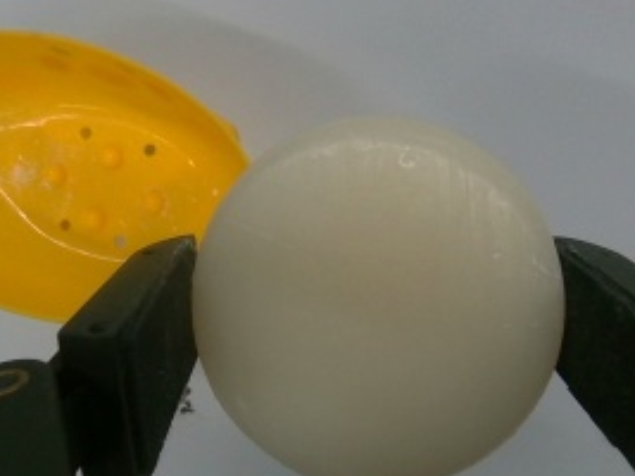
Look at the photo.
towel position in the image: No towel visible
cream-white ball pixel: (379, 303)
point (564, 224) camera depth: 17.1 centimetres
